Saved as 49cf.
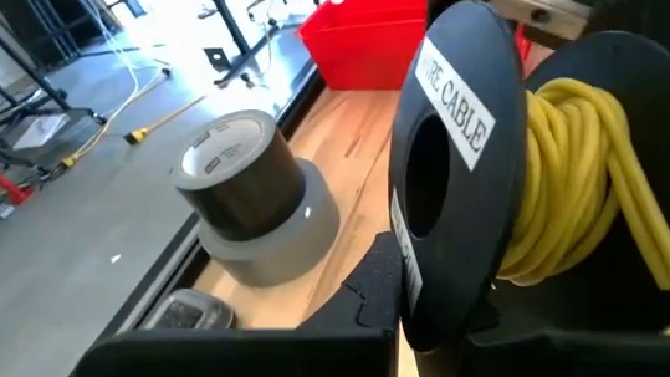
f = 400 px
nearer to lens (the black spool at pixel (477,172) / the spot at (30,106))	black spool at pixel (477,172)
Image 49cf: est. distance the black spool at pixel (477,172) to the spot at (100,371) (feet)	0.2
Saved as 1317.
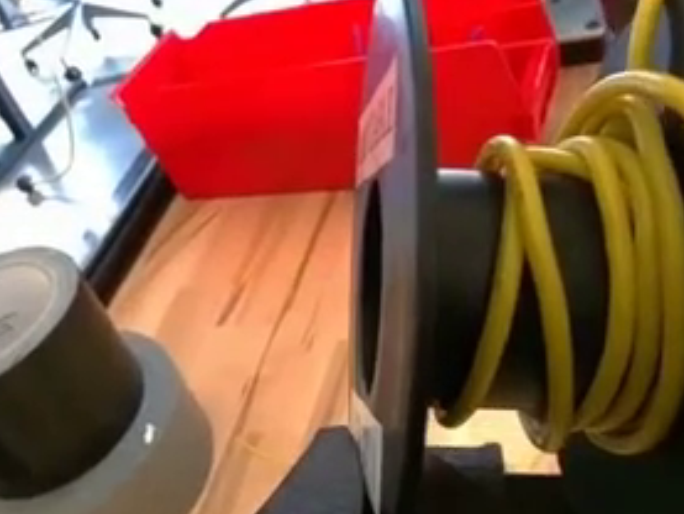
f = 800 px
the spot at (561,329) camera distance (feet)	0.3
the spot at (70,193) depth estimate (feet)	8.7
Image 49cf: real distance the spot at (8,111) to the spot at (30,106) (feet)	0.5
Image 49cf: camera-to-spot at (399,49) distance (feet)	1.7
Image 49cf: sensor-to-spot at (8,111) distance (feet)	10.2
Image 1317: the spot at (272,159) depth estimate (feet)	1.9
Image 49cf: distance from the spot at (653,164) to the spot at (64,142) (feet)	11.2
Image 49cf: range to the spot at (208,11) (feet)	12.0
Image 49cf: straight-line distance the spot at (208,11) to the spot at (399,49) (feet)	12.0
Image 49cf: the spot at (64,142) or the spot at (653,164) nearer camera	spot at (653,164)
